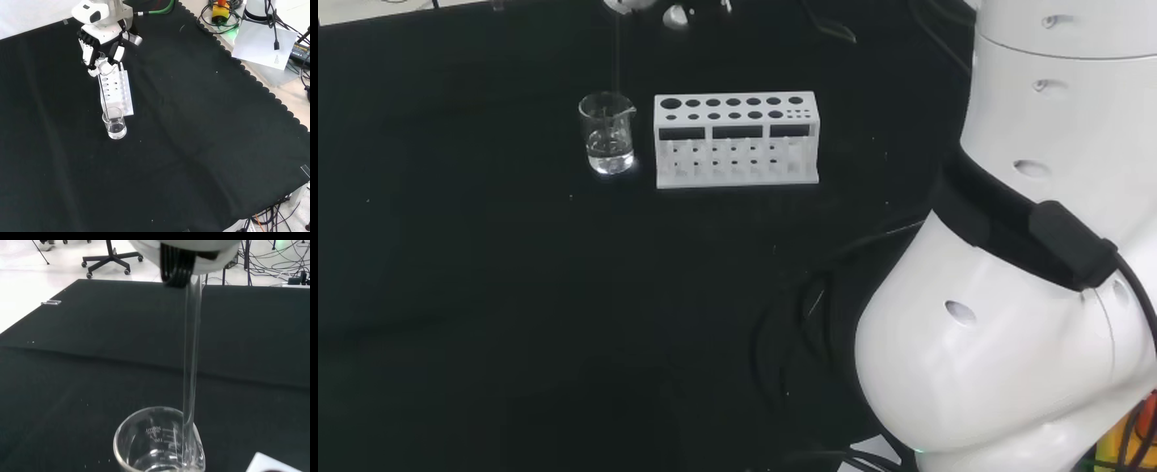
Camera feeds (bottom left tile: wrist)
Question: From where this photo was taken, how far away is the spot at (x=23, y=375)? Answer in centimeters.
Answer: The camera is 48.2 cm from the spot at (x=23, y=375).

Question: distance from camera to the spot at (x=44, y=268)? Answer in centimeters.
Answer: The camera is 326.3 cm from the spot at (x=44, y=268).

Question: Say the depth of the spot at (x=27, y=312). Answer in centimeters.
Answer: The camera is 241.2 cm from the spot at (x=27, y=312).

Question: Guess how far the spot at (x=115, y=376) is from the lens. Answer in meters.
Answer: About 0.458 m from the camera.

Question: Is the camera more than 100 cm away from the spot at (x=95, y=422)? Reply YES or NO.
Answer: NO

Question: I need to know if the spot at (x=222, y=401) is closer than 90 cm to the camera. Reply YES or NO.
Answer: YES

